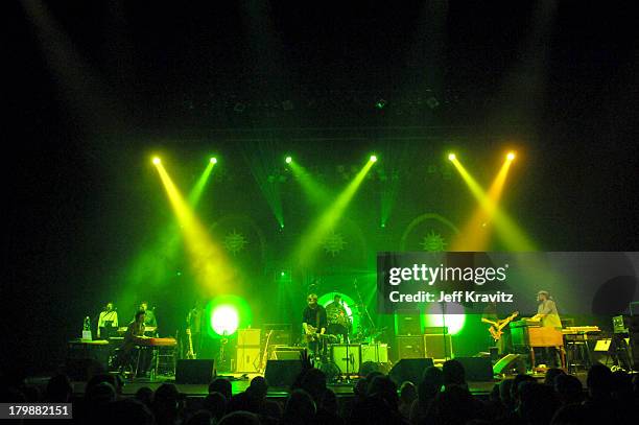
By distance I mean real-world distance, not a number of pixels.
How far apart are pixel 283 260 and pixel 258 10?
6934mm

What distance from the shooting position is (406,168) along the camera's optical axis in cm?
1305

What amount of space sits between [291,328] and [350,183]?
13.4 feet

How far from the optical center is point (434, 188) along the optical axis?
1397 cm

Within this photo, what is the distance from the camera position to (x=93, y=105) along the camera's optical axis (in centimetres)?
1053

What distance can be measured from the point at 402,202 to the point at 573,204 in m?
4.24

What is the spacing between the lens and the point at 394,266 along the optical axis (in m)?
13.4

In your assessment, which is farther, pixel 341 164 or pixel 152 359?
pixel 341 164

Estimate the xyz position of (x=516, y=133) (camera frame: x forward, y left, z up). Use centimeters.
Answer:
(1119, -432, 174)

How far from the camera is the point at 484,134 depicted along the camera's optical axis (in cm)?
1125

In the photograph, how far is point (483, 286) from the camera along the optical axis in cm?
1135

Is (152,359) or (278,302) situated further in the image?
(278,302)

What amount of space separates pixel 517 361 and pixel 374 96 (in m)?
5.89

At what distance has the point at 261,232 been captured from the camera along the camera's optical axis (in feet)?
45.7

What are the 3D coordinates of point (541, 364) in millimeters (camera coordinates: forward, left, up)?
(10695, -4658, -3200)

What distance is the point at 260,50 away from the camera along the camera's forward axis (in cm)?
950

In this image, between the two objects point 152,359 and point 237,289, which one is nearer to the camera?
point 152,359

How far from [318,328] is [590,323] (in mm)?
7243

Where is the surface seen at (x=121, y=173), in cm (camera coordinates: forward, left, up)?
(1255, 488, 95)

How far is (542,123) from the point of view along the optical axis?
10930 millimetres

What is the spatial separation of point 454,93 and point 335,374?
6108 millimetres
